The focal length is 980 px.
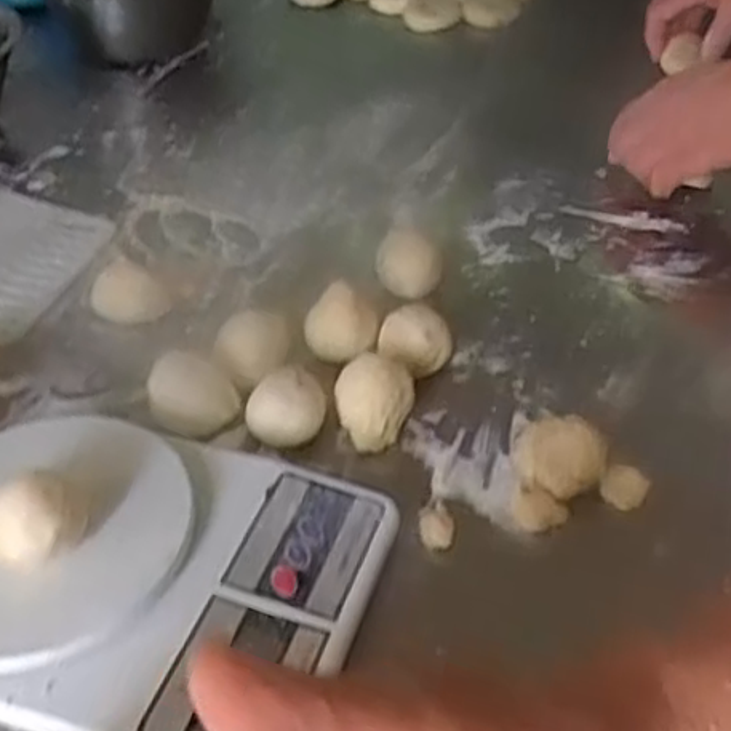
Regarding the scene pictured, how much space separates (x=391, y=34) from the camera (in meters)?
1.007

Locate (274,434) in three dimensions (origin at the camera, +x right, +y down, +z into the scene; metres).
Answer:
(-0.049, 0.036, 0.528)

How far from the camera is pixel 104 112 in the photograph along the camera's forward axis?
90.2 cm

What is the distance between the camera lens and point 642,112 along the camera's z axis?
621 mm

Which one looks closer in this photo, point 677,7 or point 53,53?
point 677,7

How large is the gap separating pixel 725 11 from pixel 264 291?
472 millimetres

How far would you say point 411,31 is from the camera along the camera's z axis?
96.8 cm

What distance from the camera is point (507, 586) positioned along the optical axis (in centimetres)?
46.6

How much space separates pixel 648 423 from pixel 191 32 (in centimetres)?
65.9

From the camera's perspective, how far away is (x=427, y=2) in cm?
98.6

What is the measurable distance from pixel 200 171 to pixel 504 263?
0.260 metres

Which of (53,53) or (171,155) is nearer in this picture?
(171,155)

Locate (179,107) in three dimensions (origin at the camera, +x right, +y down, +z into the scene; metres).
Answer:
(-0.164, -0.228, 0.863)

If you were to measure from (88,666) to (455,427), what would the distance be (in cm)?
22.5

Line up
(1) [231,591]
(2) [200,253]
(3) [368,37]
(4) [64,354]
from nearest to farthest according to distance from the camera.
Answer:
1. (1) [231,591]
2. (4) [64,354]
3. (2) [200,253]
4. (3) [368,37]

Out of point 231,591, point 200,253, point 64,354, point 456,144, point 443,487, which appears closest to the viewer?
point 231,591

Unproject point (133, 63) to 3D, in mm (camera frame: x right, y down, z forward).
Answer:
(-218, -285, 916)

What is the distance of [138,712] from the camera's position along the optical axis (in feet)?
1.318

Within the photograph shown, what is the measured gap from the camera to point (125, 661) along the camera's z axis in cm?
41.4

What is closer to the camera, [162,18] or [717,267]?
[717,267]

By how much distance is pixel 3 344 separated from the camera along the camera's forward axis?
1.989ft

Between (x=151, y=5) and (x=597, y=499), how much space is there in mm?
657

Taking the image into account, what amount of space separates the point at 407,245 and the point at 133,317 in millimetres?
177
